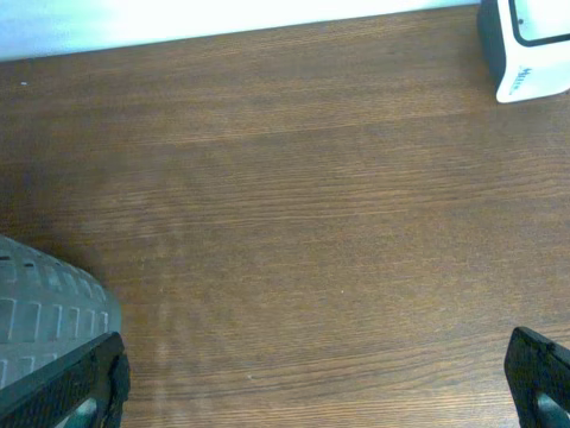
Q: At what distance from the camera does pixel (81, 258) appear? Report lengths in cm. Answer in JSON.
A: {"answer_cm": 44}
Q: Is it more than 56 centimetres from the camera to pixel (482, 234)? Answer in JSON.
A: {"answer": false}
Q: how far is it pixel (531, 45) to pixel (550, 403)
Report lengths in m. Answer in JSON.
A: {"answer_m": 0.40}
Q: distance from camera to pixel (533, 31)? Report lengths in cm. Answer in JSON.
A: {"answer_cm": 36}
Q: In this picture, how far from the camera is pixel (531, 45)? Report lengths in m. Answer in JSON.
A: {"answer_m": 0.36}
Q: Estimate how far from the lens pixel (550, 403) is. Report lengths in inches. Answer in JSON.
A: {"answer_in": 3}
